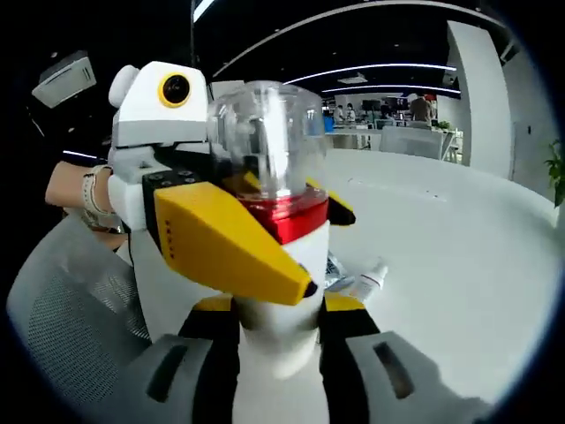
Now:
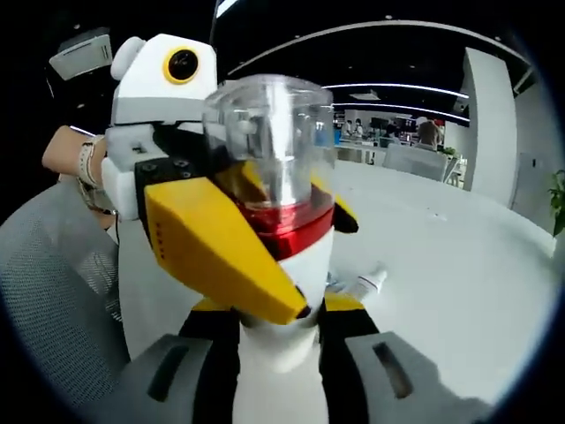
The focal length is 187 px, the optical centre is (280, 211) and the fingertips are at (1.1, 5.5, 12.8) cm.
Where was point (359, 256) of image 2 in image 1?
[359, 252]
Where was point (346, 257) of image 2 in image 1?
[346, 254]
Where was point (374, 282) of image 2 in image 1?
[376, 279]
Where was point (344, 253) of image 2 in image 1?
[343, 250]
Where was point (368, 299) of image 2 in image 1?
[370, 297]
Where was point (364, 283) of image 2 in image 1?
[366, 282]
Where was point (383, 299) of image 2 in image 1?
[385, 293]
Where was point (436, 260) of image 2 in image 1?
[436, 246]
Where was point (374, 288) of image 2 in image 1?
[377, 285]
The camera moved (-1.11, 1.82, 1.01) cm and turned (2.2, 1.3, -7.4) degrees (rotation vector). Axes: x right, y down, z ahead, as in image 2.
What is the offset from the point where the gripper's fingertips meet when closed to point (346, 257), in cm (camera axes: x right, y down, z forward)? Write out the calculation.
In image 1: (346, 254)
Lens distortion: small
With the camera's turn undone = (346, 254) rotated by (-2.2, -1.3, 7.4) degrees = (335, 269)
Parallax in y = 269 − 257 = 12 px
Pixels from centre = 269 − 211 = 58 px
Depth = (focal length × move down − pixels from centre × move ahead) / parallax = (187 × 1.82 − 58 × 1.01) / 12 = (340.34 − 58.58) / 12 = 281.76 / 12 = 23.5 cm
Right of the camera ≈ 8.9 cm
Down from the camera ≈ 6.1 cm
From the fingertips = (right, down, depth) − fingertips = (8.9, 6.1, 23.5) − (1.1, 5.5, 12.8) = (7.8, 0.6, 10.7) cm
Between the fingers? no
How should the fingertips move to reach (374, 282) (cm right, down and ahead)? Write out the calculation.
In image 1: (376, 279)
Lens distortion: too large to triangulate
Depth ≈ 15.8 cm
Right of the camera ≈ 9.4 cm
Down from the camera ≈ 7.0 cm
From the fingertips = (right, down, depth) − fingertips = (9.4, 7.0, 15.8) − (1.1, 5.5, 12.8) = (8.3, 1.5, 3.0) cm
Between the fingers? no
